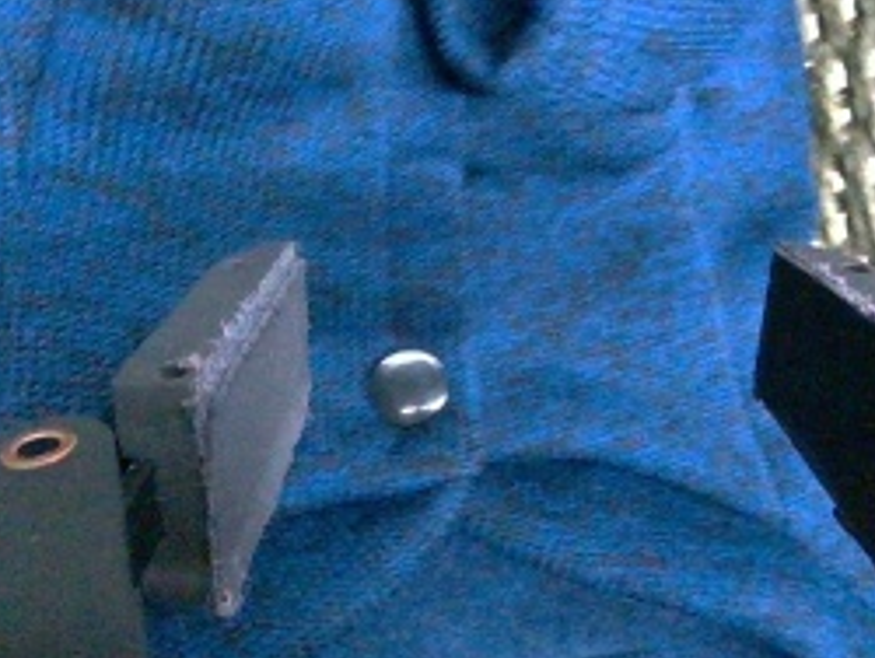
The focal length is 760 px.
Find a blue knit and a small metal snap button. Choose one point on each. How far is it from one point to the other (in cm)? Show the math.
Blue knit: at (78, 103), depth ~ 10.9 cm
Small metal snap button: at (407, 386), depth ~ 11.9 cm
Offset in the image plane ~ 6.4 cm
Depth offset = 11.9 - 10.9 = 1.0 cm
Distance = sqrt(offset in the image plane**2 + depth offset**2) = sqrt(6.4**2 + 1.0**2) = 6.5 cm
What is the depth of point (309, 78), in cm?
11.8
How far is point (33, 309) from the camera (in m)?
0.108
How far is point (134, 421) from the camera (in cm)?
6.6
